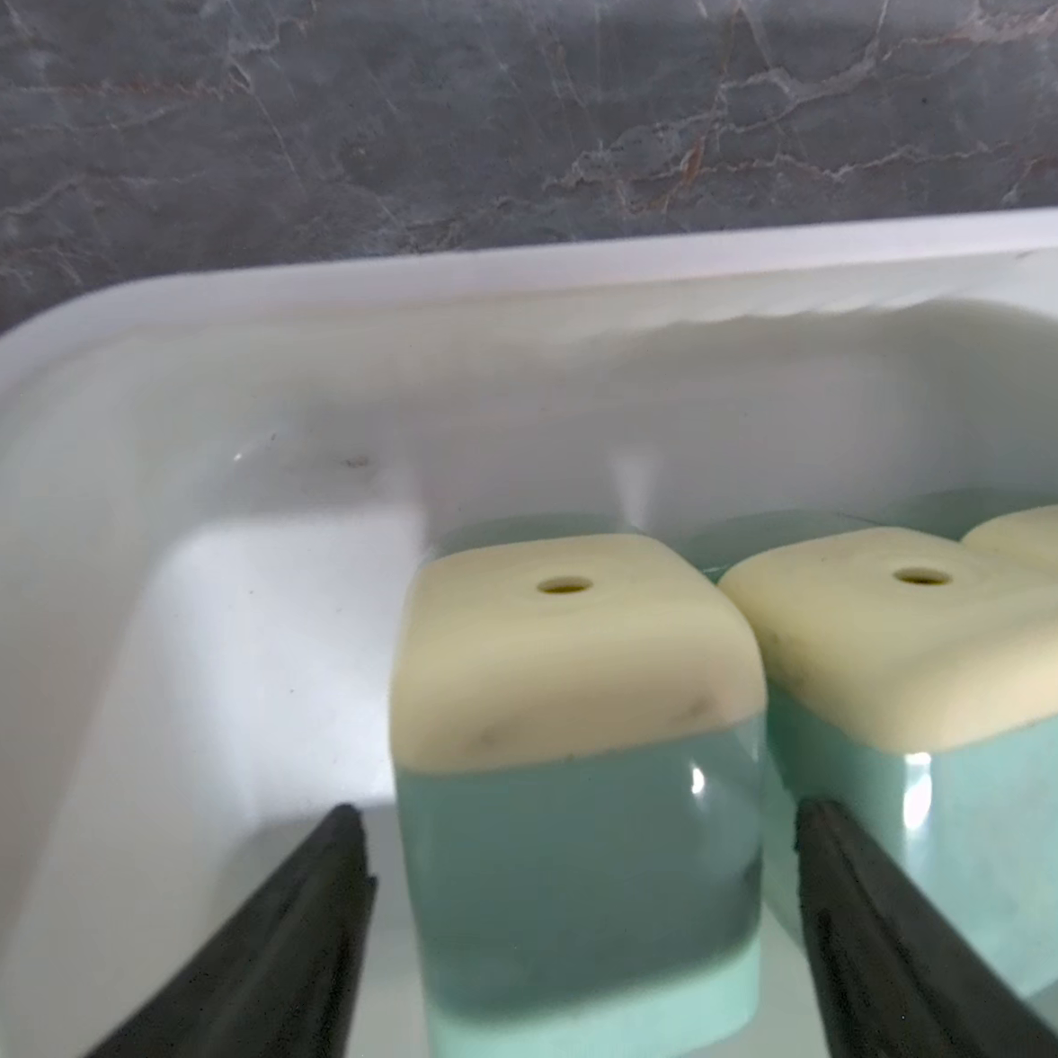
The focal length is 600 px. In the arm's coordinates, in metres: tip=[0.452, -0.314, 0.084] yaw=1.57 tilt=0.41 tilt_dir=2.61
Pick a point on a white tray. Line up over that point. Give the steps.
White tray: at (515, 396)
Spot straight below the gripper: (573, 843)
Offset right in the picture ≈ 0.000 m
Offset up in the picture ≈ 0.068 m
Picture right, in the arm's axes = (cos(yaw), sin(yaw)) = (cos(1.57), sin(1.57)) = (0.001, 1.000)
Picture up, in the arm's axes = (-sin(yaw), cos(yaw)) = (-1.000, 0.001)
Move = offset right × picture right + offset up × picture up = 0.000 × (0.001, 1.000) + 0.068 × (-1.000, 0.001) = (-0.068, 0.000) m
Goal = tip + move = (0.452, -0.314) + (-0.068, 0.000) = (0.384, -0.314) m
Distance to move = √((-0.068)² + 0.000²) = 0.068 m
Lined up to begin with (within 0.02 m)? 0.068 ≥ 0.02, so no
